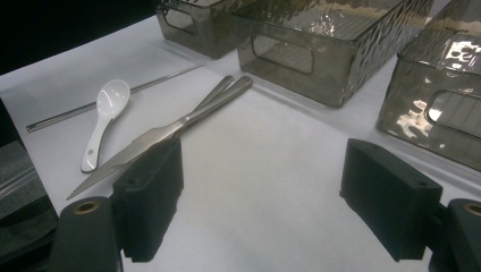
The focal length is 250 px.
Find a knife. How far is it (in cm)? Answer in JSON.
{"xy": [158, 134], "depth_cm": 24.9}
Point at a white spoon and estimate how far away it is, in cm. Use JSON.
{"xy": [114, 94], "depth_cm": 31.6}
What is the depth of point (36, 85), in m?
0.381
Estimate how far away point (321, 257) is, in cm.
16.6
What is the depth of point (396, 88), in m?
0.201
